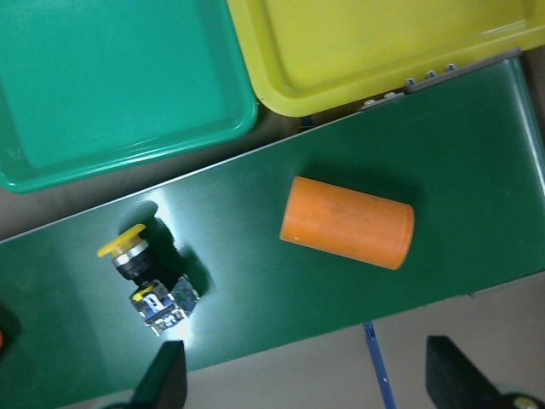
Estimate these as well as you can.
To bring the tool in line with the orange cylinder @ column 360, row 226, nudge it right.
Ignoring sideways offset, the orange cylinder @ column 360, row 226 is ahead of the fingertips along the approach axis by 9 centimetres.
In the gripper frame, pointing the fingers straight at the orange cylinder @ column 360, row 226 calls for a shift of 4 centimetres to the right and 3 centimetres up.
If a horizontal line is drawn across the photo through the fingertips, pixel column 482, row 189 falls above it.
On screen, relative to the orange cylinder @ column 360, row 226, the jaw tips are lower.
